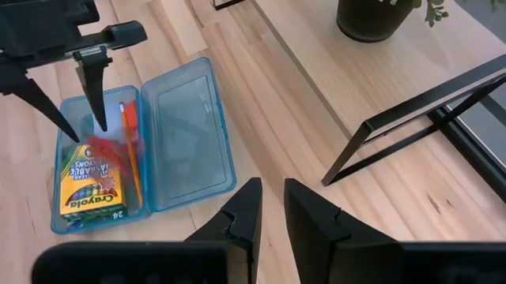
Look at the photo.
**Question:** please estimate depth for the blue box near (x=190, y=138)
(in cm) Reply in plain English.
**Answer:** The blue box near (x=190, y=138) sits about 41 cm away.

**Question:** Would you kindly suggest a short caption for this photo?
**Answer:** Robot grippers near an open pencil case

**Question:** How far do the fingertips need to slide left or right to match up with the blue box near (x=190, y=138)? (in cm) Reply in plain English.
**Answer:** 11 cm to the left, approximately.

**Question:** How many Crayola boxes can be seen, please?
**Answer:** One

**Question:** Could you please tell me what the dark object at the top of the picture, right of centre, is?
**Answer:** A plant pot

